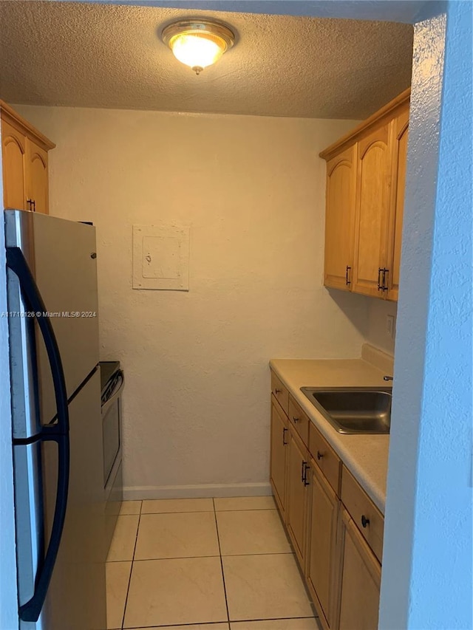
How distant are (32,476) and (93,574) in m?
0.73

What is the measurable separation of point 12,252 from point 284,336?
2185mm

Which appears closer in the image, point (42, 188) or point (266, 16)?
point (266, 16)

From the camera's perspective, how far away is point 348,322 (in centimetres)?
309

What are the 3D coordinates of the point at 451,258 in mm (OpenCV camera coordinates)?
(405, -107, 871)

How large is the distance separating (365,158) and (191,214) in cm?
110

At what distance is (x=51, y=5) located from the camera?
1619 millimetres

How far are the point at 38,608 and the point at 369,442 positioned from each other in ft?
3.76

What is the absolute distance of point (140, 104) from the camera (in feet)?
8.79

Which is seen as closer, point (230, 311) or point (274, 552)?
point (274, 552)

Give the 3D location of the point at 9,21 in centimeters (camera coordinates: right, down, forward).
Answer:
(-84, -109, 172)

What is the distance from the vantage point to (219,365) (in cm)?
303

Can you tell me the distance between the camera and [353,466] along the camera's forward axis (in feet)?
4.95

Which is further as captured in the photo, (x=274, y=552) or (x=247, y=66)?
(x=274, y=552)

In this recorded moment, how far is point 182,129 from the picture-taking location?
2.83m

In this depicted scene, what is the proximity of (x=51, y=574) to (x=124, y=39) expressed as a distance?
1.90m

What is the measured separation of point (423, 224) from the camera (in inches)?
35.1

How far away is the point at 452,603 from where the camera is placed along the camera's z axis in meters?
0.95

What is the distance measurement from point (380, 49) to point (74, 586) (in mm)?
2255

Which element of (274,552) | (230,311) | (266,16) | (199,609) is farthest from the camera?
(230,311)

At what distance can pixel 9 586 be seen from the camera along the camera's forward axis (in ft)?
3.43

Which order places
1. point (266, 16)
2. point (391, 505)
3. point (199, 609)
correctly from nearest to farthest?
point (391, 505)
point (266, 16)
point (199, 609)

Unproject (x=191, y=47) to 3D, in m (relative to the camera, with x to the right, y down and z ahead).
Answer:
(-0.18, -1.08, 1.86)
